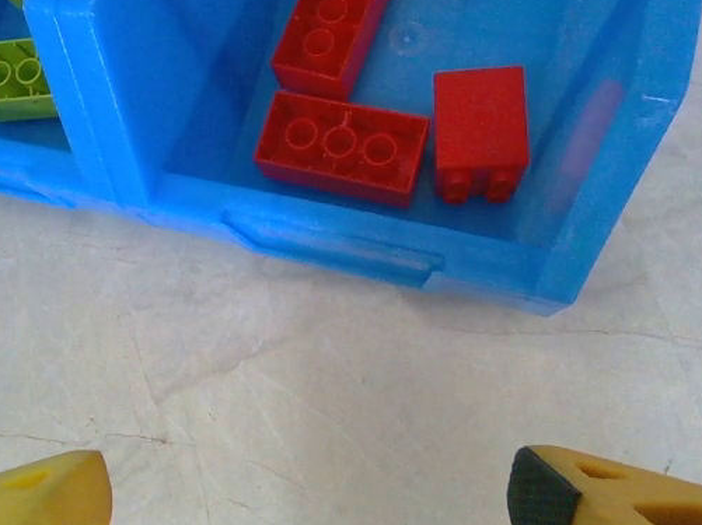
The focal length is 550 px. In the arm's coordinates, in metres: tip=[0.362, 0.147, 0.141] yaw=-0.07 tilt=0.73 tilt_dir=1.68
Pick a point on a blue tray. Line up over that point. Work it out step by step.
Blue tray: at (157, 31)
Spot straight below the gripper: (361, 443)
Offset right in the picture: about -0.053 m
Offset up in the picture: about 0.129 m
Picture right, in the arm's axes = (cos(yaw), sin(yaw)) = (cos(-0.07), sin(-0.07)) = (0.998, -0.070)
Picture up, in the arm's axes = (-sin(yaw), cos(yaw)) = (0.070, 0.998)
Move = offset right * picture right + offset up * picture up = -0.053 * (0.998, -0.070) + 0.129 * (0.070, 0.998) = (-0.044, 0.132) m
Target = tip + move = (0.362, 0.147) + (-0.044, 0.132) = (0.318, 0.279) m
Distance to move = sqrt((-0.044)^2 + 0.132^2) = 0.139 m
Already lined up (within 0.02 m)? 0.139 >= 0.02, so no
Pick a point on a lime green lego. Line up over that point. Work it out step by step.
Lime green lego: at (7, 88)
Spot straight below the gripper: (361, 443)
Offset right in the picture: about -0.158 m
Offset up in the picture: about 0.160 m
Picture right, in the arm's axes = (cos(yaw), sin(yaw)) = (cos(-0.07), sin(-0.07)) = (0.998, -0.070)
Picture up, in the arm's axes = (-sin(yaw), cos(yaw)) = (0.070, 0.998)
Move = offset right * picture right + offset up * picture up = -0.158 * (0.998, -0.070) + 0.160 * (0.070, 0.998) = (-0.146, 0.171) m
Target = tip + move = (0.362, 0.147) + (-0.146, 0.171) = (0.216, 0.318) m
Distance to move = sqrt((-0.146)^2 + 0.171^2) = 0.225 m
Already lined up (within 0.02 m)? 0.225 >= 0.02, so no
